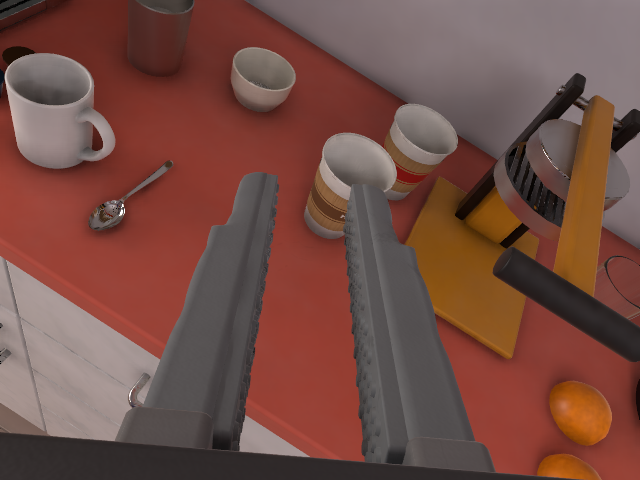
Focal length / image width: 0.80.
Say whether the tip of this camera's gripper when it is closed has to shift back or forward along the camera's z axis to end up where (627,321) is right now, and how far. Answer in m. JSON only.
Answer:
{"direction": "forward", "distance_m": 0.206}

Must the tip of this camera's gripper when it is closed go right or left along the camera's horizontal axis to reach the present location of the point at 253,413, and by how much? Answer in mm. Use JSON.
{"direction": "left", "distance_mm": 63}

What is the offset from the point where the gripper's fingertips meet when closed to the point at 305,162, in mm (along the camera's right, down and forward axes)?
(-17, -95, 548)

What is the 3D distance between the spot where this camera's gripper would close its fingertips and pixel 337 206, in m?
0.424

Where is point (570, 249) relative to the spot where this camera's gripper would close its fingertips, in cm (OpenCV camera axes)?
(19.9, 2.0, 24.0)

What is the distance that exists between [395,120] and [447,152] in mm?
84

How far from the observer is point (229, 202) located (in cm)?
63.2

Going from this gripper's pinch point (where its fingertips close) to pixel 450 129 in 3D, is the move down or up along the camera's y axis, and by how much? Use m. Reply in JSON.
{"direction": "up", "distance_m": 0.134}

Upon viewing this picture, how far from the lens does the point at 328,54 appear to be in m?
0.882

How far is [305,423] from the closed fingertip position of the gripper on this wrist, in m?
0.393

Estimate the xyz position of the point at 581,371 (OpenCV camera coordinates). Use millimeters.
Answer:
(340, 171, 674)

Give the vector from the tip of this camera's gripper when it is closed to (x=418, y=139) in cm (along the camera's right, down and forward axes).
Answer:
(14.0, -12.8, 55.5)

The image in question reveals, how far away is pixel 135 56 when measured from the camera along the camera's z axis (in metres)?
0.691

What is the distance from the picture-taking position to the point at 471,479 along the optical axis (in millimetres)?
62

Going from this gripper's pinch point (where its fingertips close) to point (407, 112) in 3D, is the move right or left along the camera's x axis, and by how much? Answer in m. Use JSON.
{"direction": "right", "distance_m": 0.119}

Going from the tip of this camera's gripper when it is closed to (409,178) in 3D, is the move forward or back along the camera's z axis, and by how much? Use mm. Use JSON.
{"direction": "forward", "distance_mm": 518}

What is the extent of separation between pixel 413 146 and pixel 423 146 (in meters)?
0.093

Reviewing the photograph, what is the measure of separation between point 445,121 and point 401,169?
9.2 cm

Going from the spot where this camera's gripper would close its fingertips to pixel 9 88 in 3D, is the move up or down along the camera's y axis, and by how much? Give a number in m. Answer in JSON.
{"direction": "up", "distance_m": 0.133}

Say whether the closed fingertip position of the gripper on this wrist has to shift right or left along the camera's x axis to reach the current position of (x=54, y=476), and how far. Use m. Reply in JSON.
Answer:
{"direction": "left", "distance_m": 0.026}
